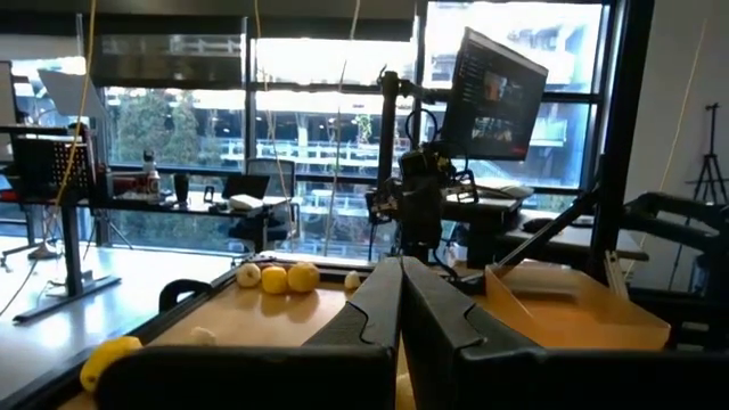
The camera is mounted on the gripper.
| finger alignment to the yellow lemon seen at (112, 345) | Left: 0.30 m, down: 0.23 m. |
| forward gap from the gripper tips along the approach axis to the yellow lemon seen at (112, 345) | 0.23 m. |
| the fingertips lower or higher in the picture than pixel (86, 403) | Higher. |
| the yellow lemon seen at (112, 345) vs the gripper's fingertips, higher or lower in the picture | Lower. |
